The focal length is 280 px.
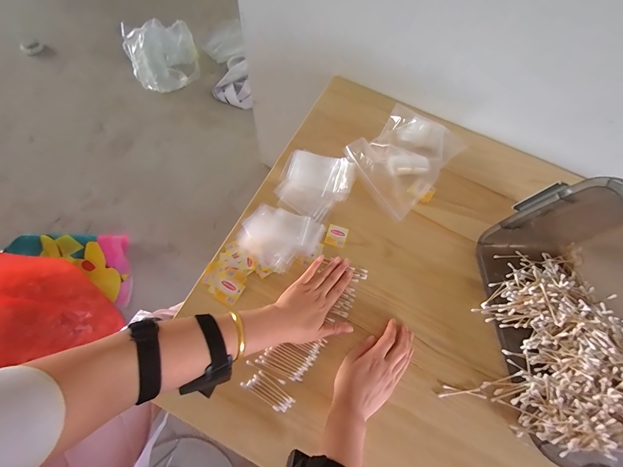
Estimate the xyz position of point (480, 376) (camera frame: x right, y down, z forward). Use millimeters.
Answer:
(283, 240, 476)

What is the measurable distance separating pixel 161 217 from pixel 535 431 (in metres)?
1.193

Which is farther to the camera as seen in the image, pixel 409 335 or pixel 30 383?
pixel 409 335

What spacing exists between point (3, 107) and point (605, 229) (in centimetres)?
195.5

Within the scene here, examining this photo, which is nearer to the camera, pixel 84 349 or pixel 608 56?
pixel 84 349

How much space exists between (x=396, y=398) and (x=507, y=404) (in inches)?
7.09

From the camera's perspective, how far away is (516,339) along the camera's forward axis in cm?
49.5

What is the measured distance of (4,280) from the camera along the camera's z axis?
0.726m

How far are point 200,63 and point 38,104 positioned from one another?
698mm

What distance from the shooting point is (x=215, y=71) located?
1.331 metres

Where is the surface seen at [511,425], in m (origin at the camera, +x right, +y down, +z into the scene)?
(0.319, 0.306, 0.453)

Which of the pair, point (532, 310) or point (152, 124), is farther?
point (152, 124)

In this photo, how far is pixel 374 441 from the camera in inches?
16.90

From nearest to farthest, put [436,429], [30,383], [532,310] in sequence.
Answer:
[30,383] < [436,429] < [532,310]

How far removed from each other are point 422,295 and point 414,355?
0.105 metres

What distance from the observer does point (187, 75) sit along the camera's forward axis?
4.292ft

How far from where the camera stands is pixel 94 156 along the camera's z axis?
1.228 m

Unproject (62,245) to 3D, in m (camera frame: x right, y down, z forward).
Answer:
(-0.891, 0.044, 1.016)

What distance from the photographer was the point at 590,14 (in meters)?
0.528

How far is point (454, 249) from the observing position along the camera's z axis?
0.559m

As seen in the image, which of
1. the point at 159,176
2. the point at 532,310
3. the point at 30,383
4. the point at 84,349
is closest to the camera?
the point at 30,383

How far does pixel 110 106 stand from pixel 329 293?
141.7 centimetres

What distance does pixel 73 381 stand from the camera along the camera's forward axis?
0.245 metres
